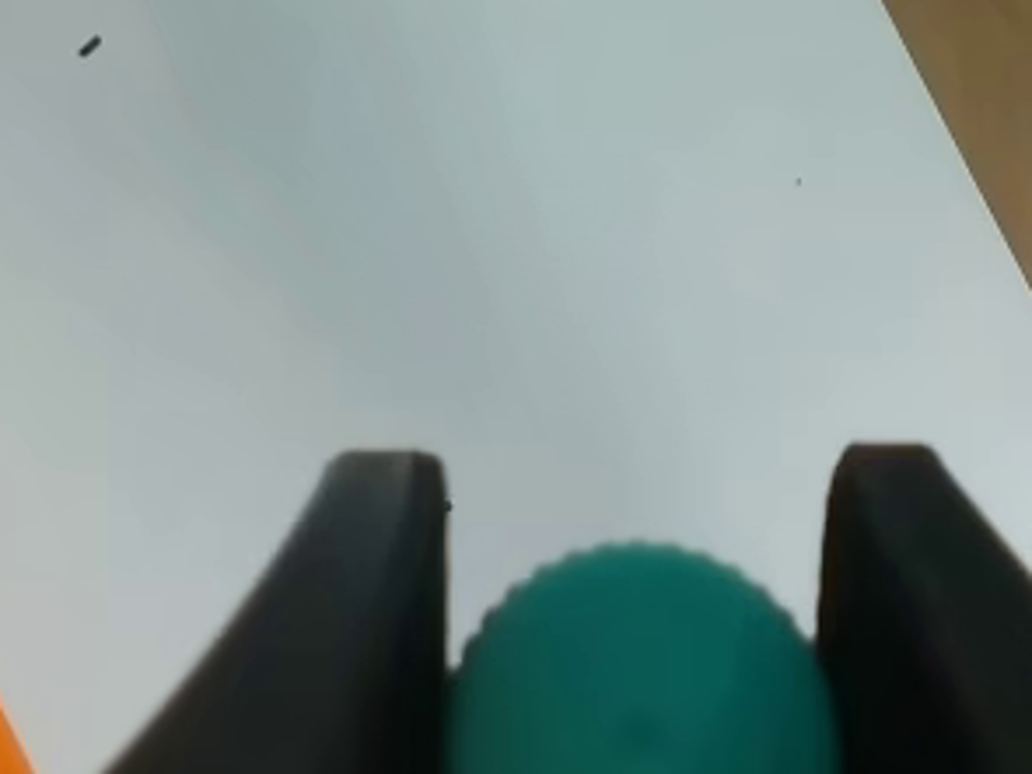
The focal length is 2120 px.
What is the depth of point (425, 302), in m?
0.46
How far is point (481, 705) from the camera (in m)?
0.11
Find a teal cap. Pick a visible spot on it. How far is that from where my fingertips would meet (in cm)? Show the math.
Where the fingertips would meet: at (633, 602), depth ≈ 12.4 cm
Teal cap: at (638, 705), depth ≈ 10.5 cm
Ahead = object depth - fingertip depth = 10.5 - 12.4 = -1.9 cm
Right of the fingertips ≈ 0.0 cm
Down from the fingertips ≈ 0.0 cm
Distance = √(ahead² + right² + down²) = √((-1.9)² + 0.0² + 0.0²) = 1.9 cm
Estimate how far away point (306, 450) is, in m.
0.41
